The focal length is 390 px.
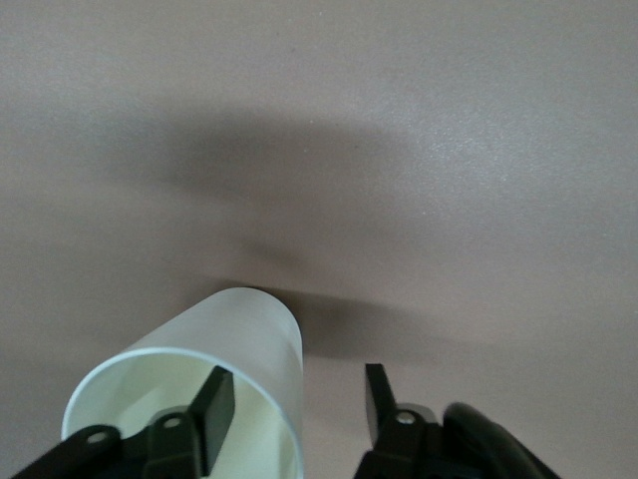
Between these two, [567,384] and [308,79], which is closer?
[308,79]

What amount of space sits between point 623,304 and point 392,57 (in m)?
0.155

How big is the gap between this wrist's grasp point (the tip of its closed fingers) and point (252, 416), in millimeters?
29

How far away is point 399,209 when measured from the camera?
0.176 meters

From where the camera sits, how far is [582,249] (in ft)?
0.569

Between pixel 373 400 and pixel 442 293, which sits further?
pixel 442 293

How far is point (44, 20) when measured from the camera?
0.170 m

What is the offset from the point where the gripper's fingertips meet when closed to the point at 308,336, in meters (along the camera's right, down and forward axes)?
(0.004, -0.012, 0.029)

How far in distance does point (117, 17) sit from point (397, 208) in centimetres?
14.9

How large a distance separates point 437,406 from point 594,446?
8.2cm

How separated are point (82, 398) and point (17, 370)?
13.2 centimetres

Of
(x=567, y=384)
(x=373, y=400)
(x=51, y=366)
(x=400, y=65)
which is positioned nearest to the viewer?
(x=373, y=400)

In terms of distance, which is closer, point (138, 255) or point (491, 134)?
point (491, 134)

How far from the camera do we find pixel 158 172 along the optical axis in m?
0.181

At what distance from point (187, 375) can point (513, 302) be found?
0.158 meters

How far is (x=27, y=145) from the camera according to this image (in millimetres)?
183

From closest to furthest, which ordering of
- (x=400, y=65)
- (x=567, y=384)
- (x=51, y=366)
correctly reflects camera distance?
(x=400, y=65), (x=567, y=384), (x=51, y=366)

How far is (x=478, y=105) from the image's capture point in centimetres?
16.4

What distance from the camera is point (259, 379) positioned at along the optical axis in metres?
0.113

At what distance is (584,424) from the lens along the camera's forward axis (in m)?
0.191

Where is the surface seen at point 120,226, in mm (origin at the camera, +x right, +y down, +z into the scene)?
(-98, -7, 188)

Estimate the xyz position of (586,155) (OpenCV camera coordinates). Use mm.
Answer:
(114, -37, 165)

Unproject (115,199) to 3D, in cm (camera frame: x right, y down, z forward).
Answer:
(-10.0, -2.0, 18.5)

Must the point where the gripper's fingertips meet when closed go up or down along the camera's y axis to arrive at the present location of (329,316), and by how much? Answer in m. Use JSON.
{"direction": "up", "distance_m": 0.023}

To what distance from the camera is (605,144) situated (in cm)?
16.3

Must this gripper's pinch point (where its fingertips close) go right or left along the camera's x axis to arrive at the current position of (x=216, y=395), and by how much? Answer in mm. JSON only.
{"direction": "left", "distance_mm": 26}

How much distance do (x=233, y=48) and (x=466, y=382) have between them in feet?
0.627
